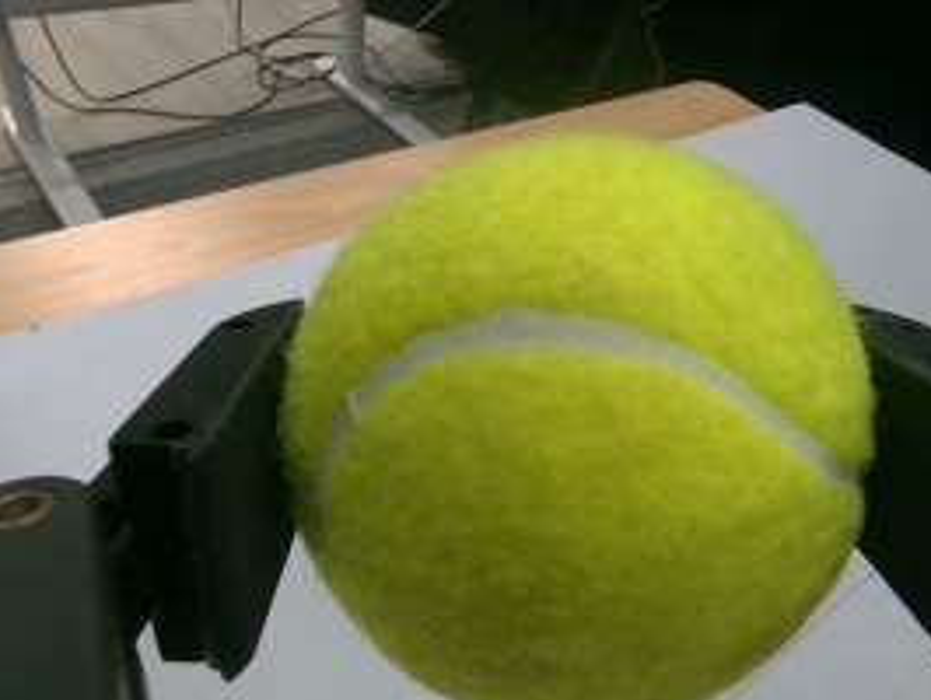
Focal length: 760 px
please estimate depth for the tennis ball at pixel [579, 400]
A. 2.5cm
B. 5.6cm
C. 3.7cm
B
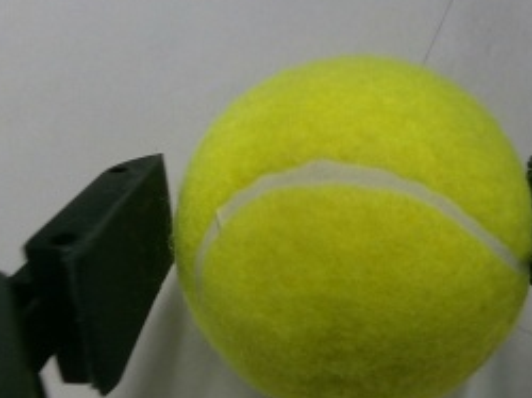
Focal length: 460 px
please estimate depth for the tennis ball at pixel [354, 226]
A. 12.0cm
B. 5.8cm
B
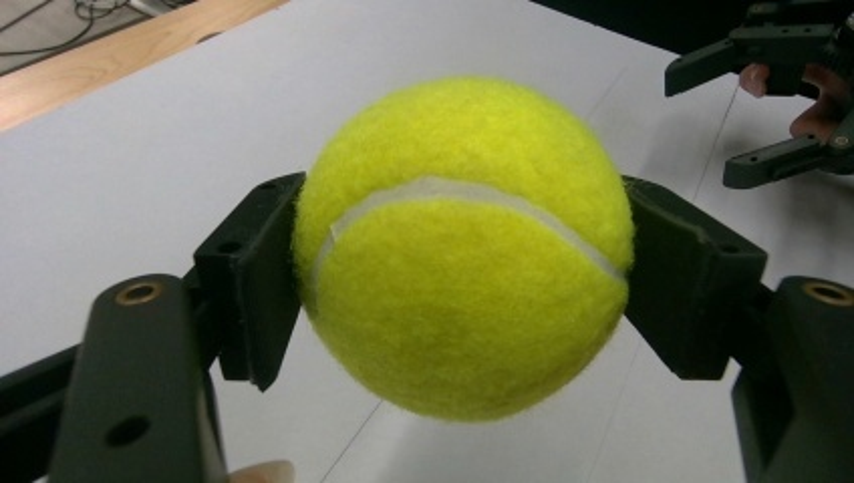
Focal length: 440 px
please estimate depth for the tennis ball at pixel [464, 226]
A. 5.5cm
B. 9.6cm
A
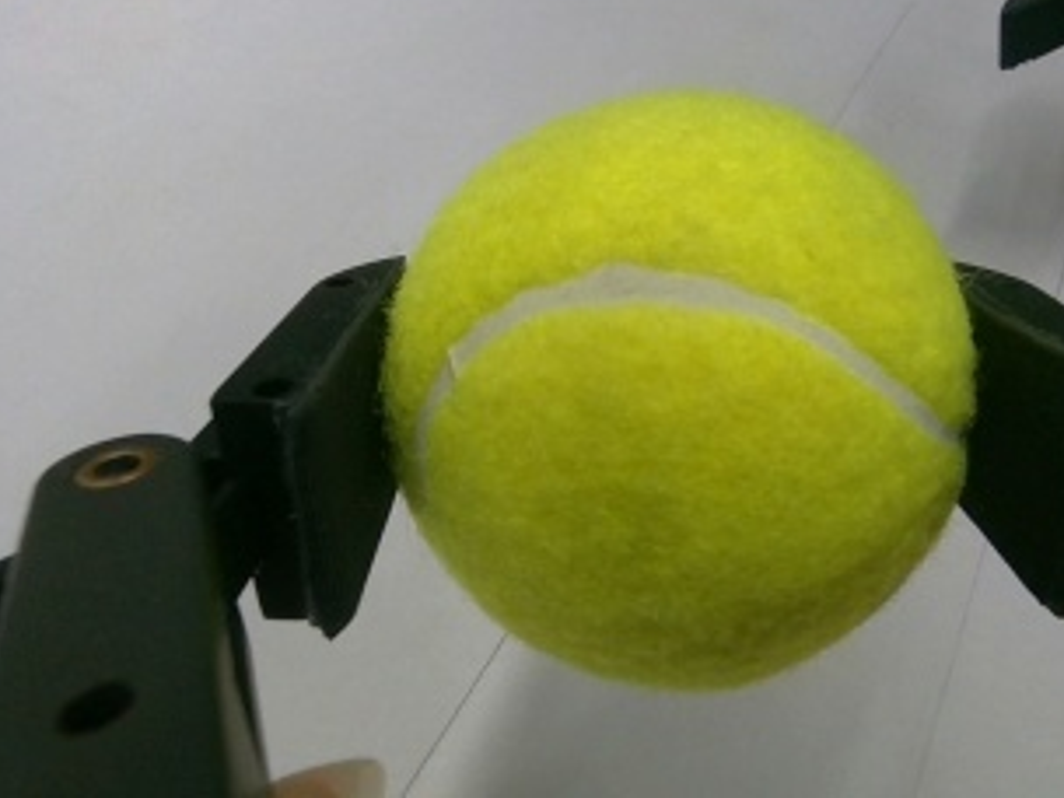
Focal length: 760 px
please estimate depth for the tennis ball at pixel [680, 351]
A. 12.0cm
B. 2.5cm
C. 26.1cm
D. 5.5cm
D
